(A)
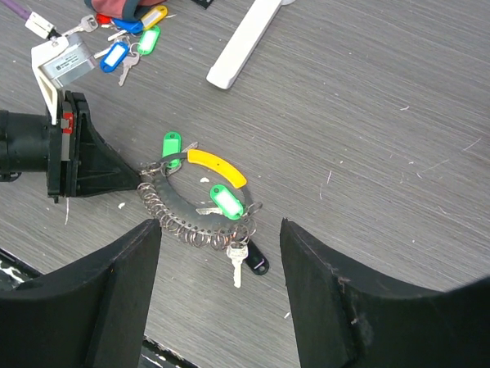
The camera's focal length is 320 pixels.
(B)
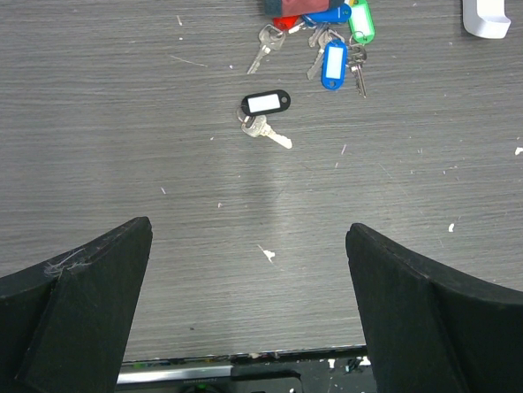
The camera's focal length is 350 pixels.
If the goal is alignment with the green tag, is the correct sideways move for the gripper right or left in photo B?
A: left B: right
B
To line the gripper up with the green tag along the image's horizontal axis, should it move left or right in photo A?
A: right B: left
B
